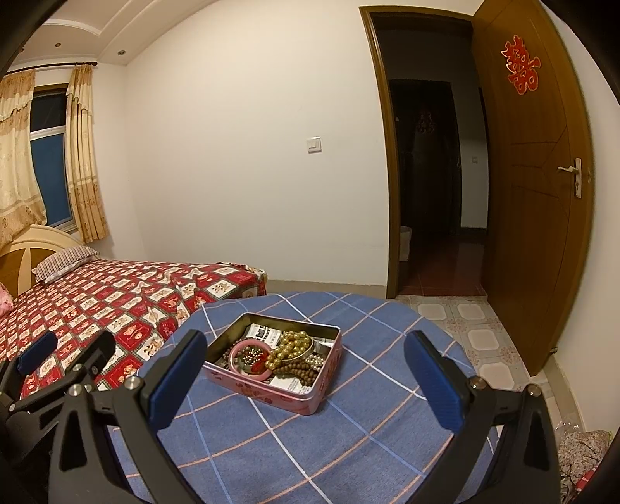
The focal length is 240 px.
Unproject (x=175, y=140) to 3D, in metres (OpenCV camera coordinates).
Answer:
(-1.045, -1.023, 1.556)

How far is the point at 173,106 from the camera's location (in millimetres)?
1436

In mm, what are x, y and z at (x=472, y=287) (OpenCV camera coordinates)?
(1369, 178, 1549)

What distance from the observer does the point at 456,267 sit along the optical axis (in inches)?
74.62

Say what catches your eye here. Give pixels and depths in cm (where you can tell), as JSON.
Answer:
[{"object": "gold bead necklace", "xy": [292, 345]}, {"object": "pink open tin box", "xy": [294, 393], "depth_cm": 26.0}, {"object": "pink bangle", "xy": [248, 370]}, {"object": "red patterned cover", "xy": [116, 302], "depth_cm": 64.4}, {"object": "tiled floor", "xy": [473, 333], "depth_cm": 108.6}, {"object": "open wooden door", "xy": [542, 194]}]

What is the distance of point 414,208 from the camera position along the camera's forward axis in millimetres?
2691

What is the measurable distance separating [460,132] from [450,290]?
210.4cm

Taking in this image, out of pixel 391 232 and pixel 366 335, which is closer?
pixel 366 335

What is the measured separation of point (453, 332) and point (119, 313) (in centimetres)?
156.7

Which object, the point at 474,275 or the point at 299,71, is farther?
the point at 474,275

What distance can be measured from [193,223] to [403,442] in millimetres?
1994

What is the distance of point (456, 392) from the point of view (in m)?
0.061

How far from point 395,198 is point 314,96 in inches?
32.05

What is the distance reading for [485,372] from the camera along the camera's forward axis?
2.665 feet

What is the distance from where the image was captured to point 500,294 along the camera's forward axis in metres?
1.150

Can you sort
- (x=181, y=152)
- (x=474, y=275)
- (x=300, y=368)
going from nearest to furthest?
(x=300, y=368), (x=181, y=152), (x=474, y=275)

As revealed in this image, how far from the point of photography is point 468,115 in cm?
198.5

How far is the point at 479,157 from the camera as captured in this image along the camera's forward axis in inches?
85.19
